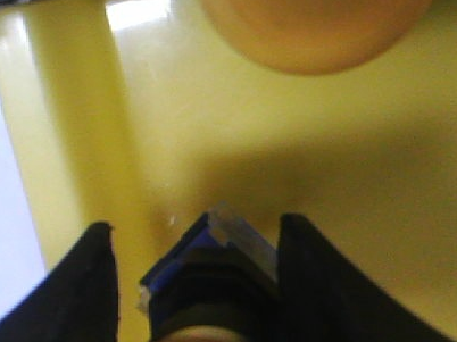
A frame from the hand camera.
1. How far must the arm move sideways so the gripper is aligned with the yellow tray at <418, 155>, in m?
Right 0.064 meters
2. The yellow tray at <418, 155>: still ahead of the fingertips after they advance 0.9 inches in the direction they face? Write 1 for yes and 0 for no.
1
